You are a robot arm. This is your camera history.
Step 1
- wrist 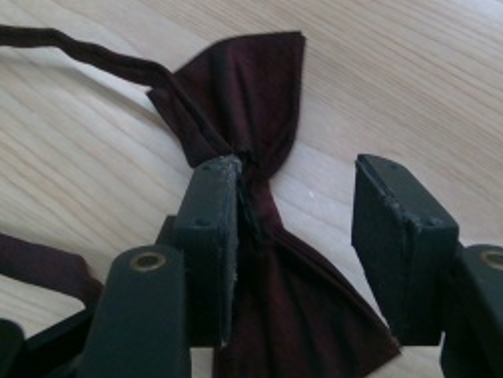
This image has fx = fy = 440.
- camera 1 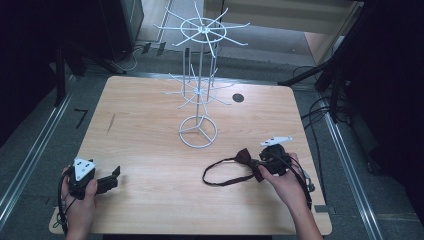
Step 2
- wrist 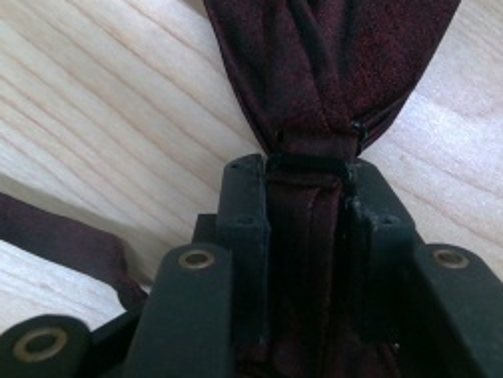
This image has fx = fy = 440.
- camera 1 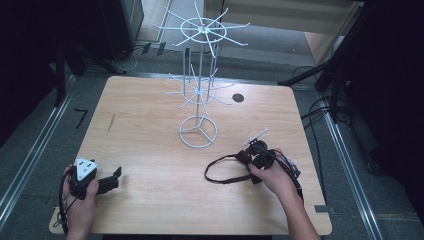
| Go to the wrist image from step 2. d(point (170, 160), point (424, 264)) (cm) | 7 |
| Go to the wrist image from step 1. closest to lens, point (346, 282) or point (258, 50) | point (346, 282) |
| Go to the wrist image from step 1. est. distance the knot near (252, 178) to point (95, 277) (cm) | 6 |
